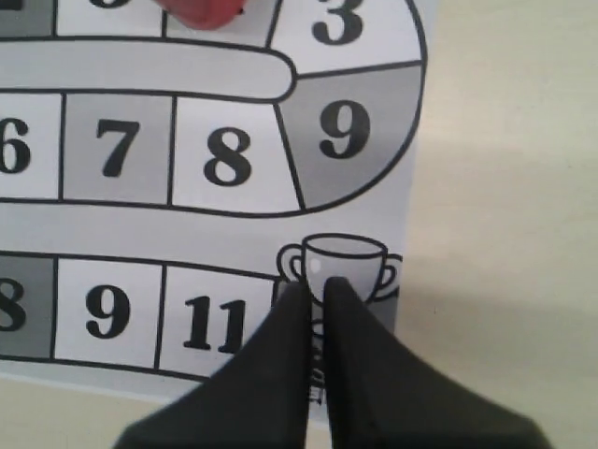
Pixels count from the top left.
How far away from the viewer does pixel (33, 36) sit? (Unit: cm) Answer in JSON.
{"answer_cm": 18.5}
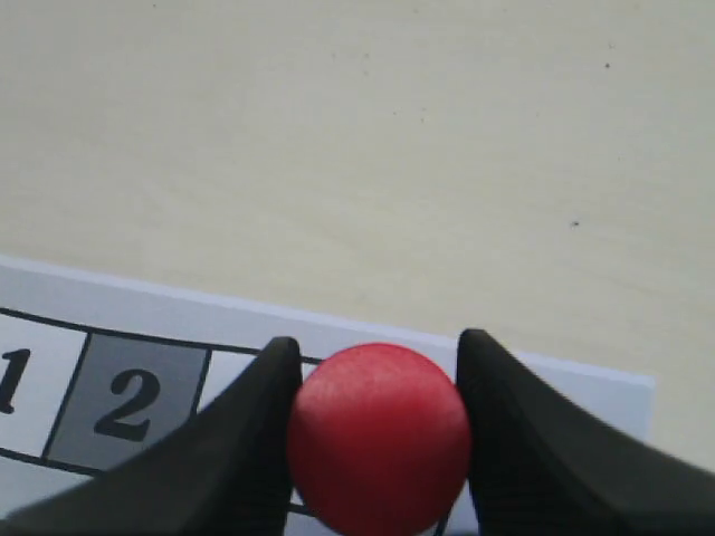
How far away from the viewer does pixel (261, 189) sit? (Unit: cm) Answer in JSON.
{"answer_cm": 21.9}
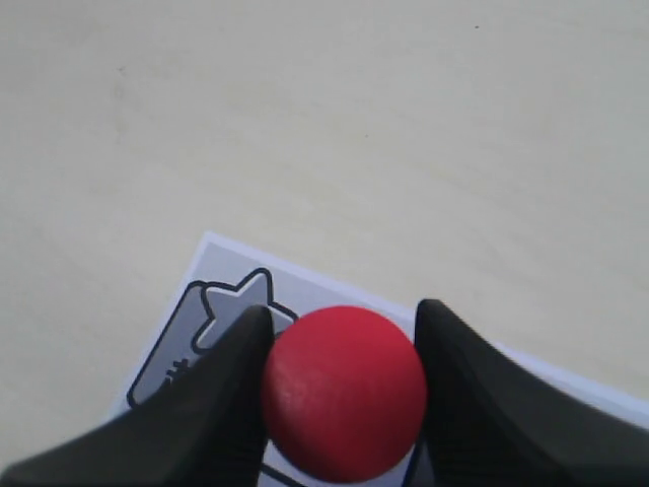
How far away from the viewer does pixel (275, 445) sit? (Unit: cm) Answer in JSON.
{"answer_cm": 9.9}
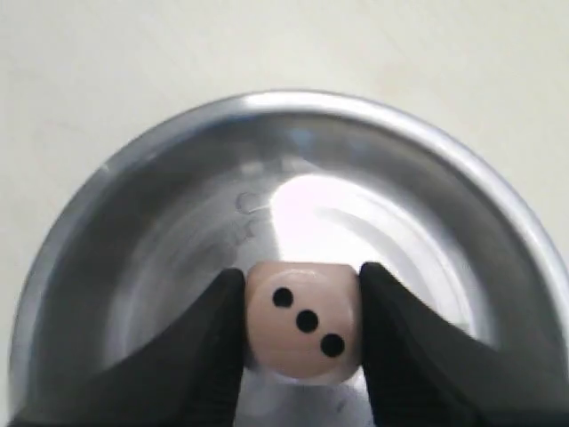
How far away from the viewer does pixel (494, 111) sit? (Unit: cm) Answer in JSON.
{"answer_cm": 18.4}
